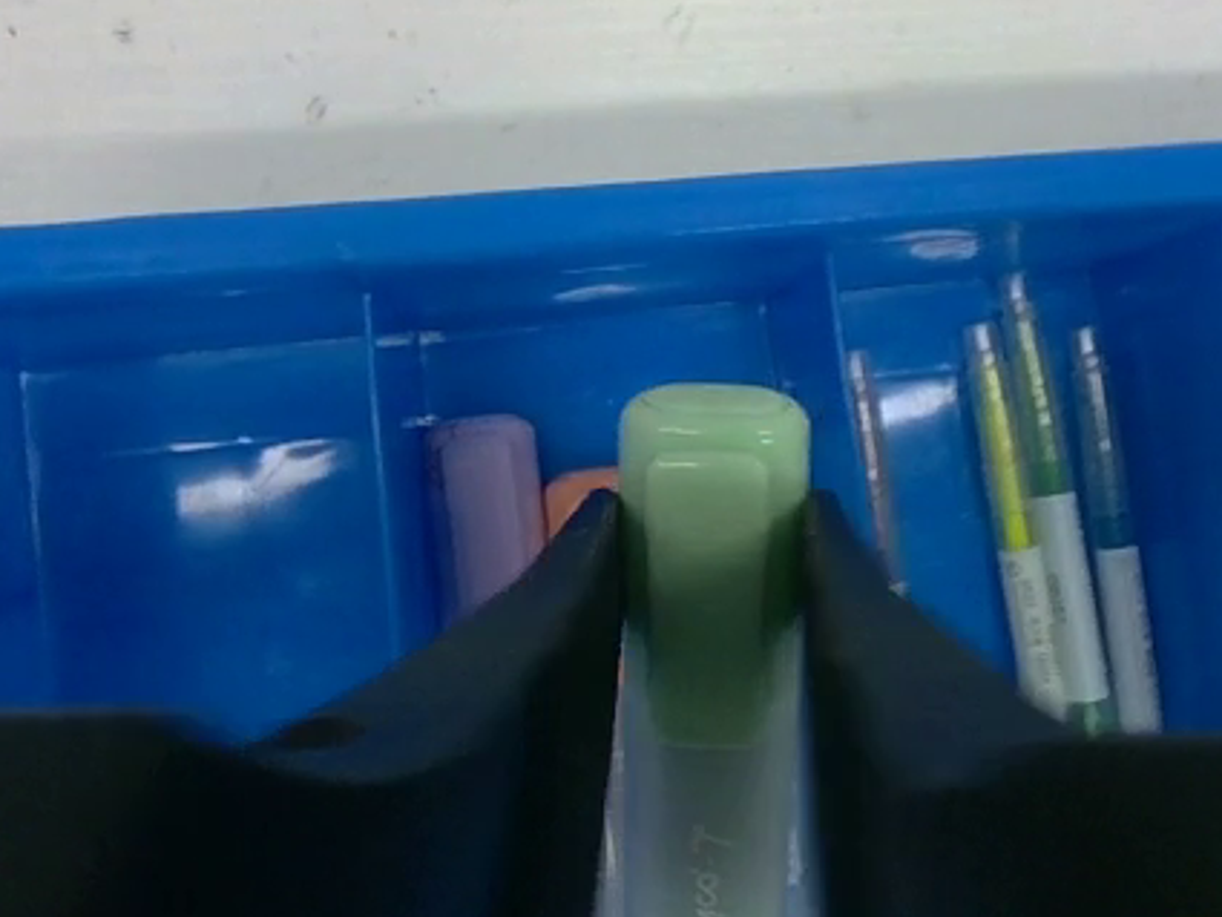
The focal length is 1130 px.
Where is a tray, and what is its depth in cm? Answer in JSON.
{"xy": [176, 277], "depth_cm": 16.5}
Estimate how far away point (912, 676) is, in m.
0.086
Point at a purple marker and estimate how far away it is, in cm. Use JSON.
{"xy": [487, 507], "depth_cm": 22.7}
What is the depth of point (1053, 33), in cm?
28.3
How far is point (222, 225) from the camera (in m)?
0.166
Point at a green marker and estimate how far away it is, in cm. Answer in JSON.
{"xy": [711, 662], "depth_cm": 14.1}
